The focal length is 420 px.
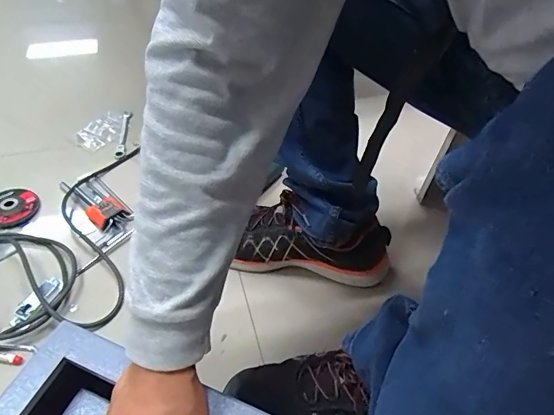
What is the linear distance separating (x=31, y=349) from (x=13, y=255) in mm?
170

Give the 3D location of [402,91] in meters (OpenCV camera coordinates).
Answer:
(0.123, -0.114, 0.423)

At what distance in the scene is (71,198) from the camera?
709 millimetres

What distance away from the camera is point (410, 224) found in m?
0.736

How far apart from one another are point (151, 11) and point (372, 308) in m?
1.567

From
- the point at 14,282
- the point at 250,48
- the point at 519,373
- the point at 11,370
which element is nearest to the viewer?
the point at 519,373

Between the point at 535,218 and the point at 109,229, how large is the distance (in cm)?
61.3

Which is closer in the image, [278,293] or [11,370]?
[11,370]

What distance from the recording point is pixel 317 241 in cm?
54.8

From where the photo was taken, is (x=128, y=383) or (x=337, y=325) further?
(x=337, y=325)

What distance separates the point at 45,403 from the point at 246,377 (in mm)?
207

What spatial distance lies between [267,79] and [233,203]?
93 mm

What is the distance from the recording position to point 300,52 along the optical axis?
30.7cm

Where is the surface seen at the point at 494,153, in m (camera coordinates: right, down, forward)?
(0.100, -0.025, 0.201)

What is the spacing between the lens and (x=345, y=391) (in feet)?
1.449

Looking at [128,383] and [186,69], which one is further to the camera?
[128,383]

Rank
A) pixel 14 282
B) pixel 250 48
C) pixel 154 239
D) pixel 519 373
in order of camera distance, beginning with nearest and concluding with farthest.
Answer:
pixel 519 373, pixel 250 48, pixel 154 239, pixel 14 282

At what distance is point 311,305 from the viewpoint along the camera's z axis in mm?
652

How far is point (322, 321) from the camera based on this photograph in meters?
0.648

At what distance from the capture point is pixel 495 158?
0.201m

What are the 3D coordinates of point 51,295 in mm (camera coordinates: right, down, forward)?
(-325, 127, 586)

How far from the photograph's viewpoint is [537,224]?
0.620ft

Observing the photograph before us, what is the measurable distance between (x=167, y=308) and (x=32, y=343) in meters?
0.359
